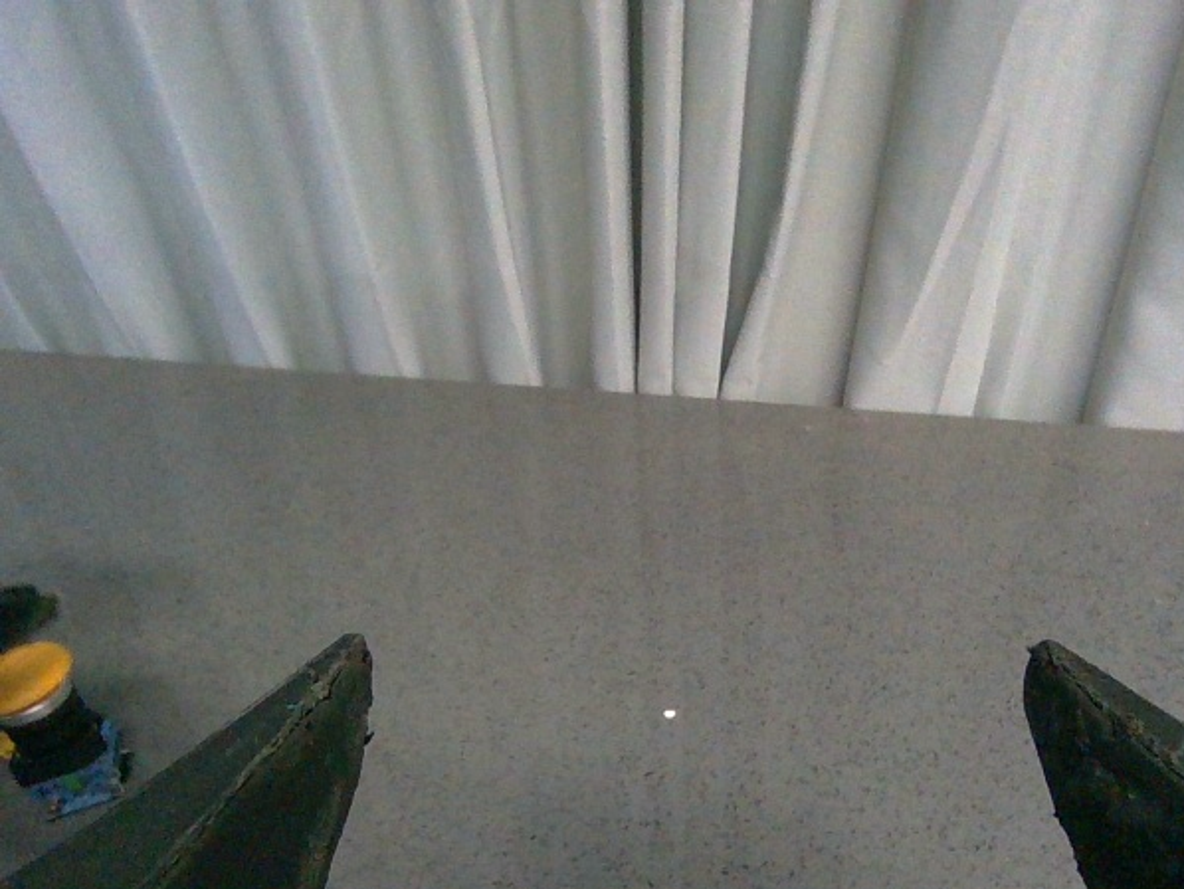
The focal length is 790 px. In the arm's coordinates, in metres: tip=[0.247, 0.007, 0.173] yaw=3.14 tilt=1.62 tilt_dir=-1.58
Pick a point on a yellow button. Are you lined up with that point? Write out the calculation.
Yellow button: pixel (32, 668)
Spot straight below the gripper: below the picture
Offset right in the picture ≈ -0.264 m
Offset up in the picture ≈ 0.176 m
Picture right, in the arm's axes = (cos(yaw), sin(yaw)) = (cos(3.14), sin(3.14)) = (-1.000, 0.002)
Picture up, in the arm's axes = (-sin(yaw), cos(yaw)) = (-0.002, -1.000)
Move = offset right × picture right + offset up × picture up = -0.264 × (-1.000, 0.002) + 0.176 × (-0.002, -1.000) = (0.264, -0.177) m
Goal = tip + move = (0.247, 0.007) + (0.264, -0.177) = (0.511, -0.170) m
Distance to move = √(0.264² + (-0.177)²) = 0.318 m
Lined up (within 0.02 m)? 0.318 ≥ 0.02, so no
